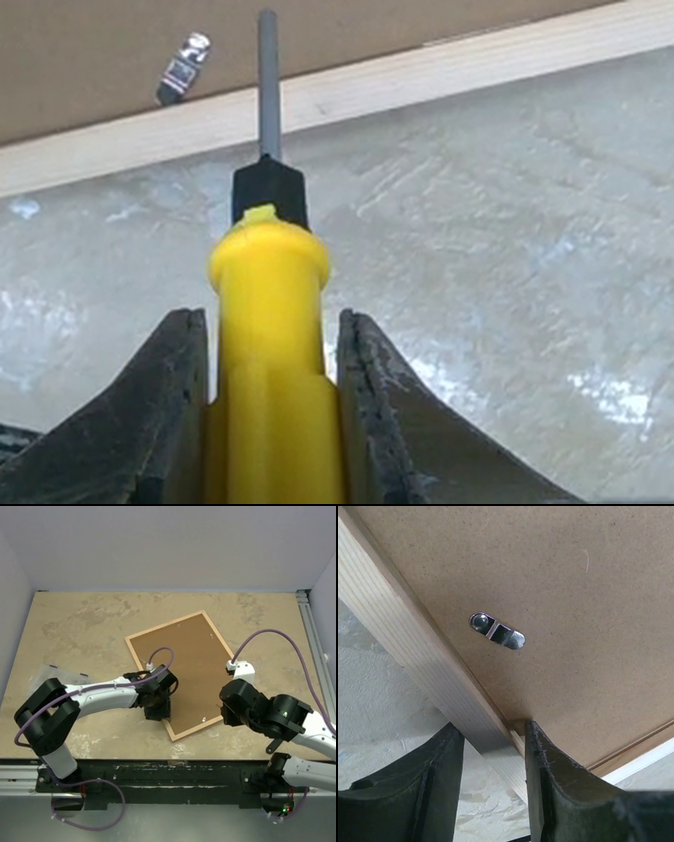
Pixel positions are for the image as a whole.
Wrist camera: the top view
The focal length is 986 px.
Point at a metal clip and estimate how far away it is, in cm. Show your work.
Position in the image: (183, 66)
Edge pixels: (166, 105), (201, 34)
Apparent size = sqrt((201 - 166)^2 + (105 - 34)^2) = 79 px
Actual size: about 2.3 cm
Depth = focal length * actual size / apparent size = 986 * 2.3 / 79 = 28.7 cm
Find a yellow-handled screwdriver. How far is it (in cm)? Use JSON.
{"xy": [276, 360], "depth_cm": 12.6}
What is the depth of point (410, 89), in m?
0.288
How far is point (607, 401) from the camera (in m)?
0.300
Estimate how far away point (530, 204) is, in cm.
29.4
